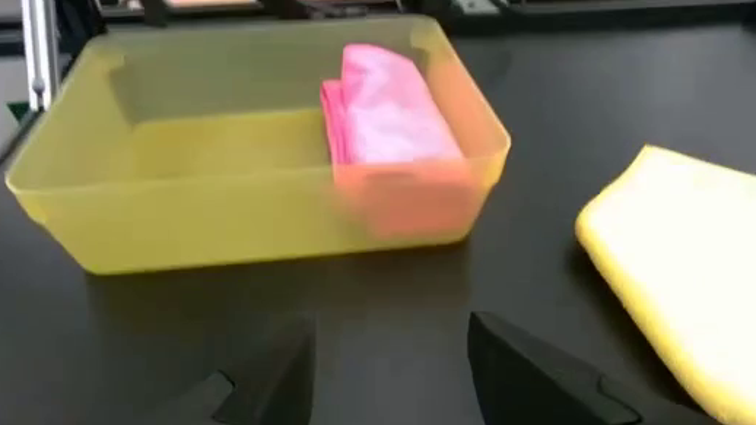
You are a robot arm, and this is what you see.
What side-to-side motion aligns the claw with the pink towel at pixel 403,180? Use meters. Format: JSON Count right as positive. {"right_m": 0.019}
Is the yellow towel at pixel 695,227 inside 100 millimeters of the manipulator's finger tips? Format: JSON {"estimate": false}
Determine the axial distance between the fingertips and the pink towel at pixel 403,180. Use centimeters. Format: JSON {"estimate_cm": 14.5}
